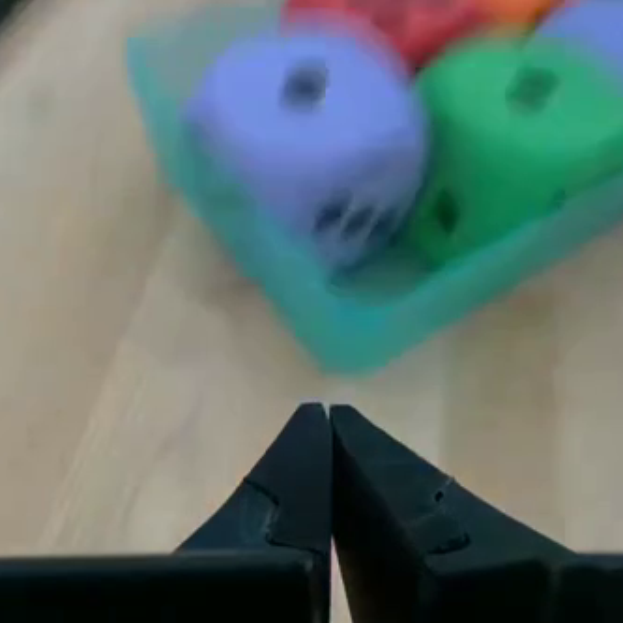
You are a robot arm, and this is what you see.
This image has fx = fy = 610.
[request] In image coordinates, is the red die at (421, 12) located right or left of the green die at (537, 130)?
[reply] left
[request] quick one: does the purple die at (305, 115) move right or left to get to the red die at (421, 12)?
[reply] right
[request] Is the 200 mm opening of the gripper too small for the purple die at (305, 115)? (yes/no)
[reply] no
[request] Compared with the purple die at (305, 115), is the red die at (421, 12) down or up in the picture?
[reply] up
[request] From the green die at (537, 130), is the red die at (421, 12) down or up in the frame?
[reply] up
